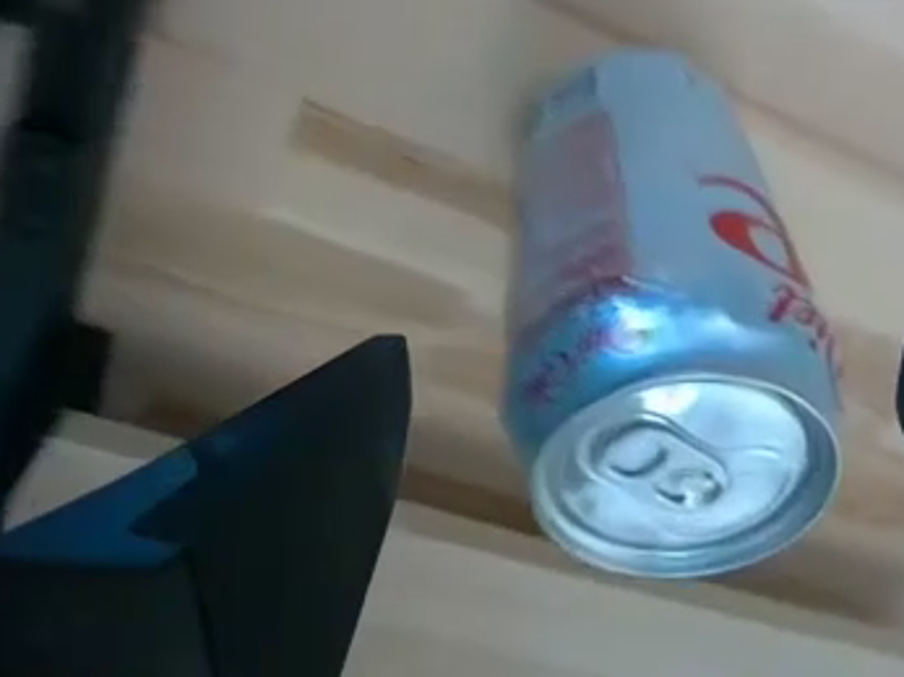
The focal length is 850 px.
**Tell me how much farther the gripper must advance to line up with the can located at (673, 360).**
approximately 2.3 cm

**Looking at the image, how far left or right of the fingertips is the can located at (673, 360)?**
0.5 cm right

